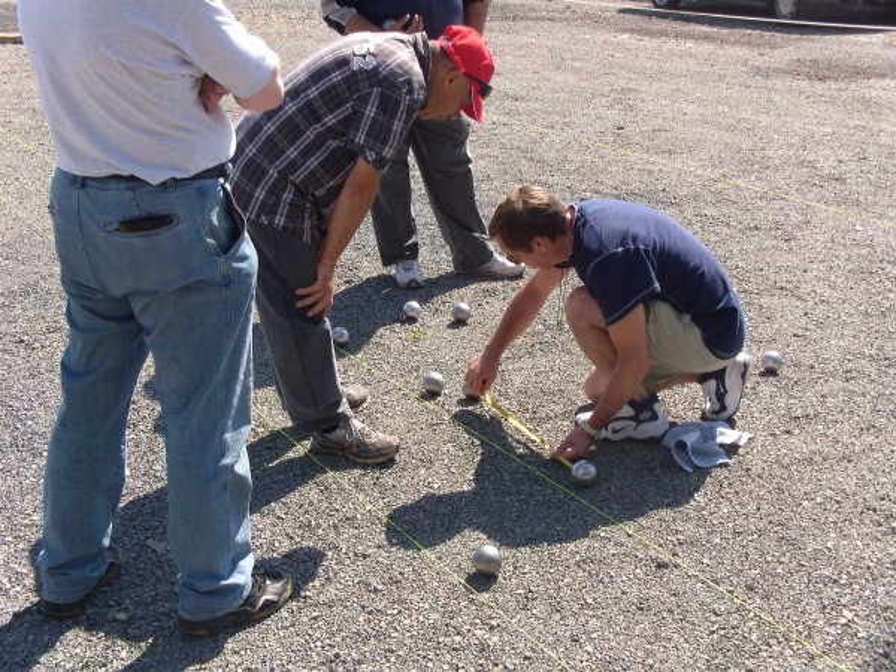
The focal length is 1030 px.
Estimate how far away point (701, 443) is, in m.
4.000
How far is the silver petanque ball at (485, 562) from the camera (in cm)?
331.2
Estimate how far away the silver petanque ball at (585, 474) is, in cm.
381.4
